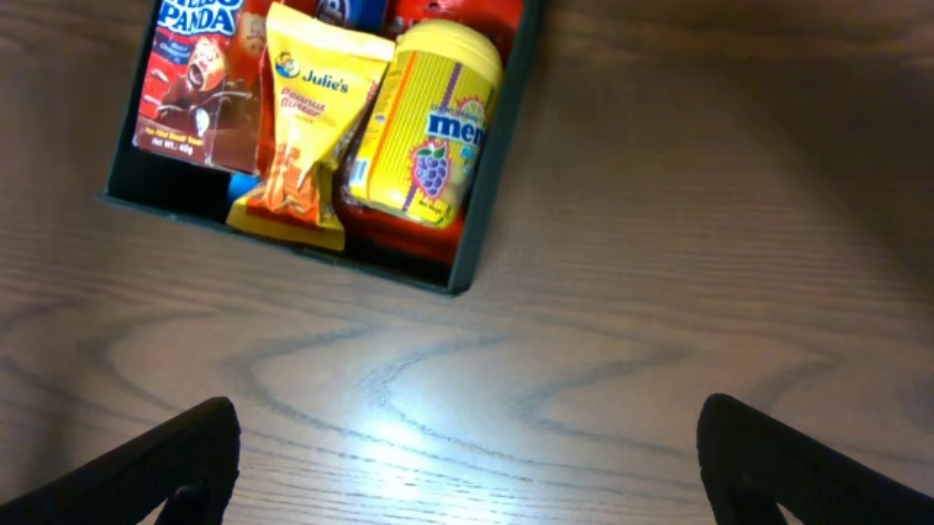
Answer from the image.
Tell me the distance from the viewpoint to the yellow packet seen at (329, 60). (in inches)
About 9.6 inches.
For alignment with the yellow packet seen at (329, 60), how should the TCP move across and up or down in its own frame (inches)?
Move the gripper 2.8 inches to the left and 2.5 inches up.
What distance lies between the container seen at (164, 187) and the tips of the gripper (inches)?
That's about 10.5 inches.
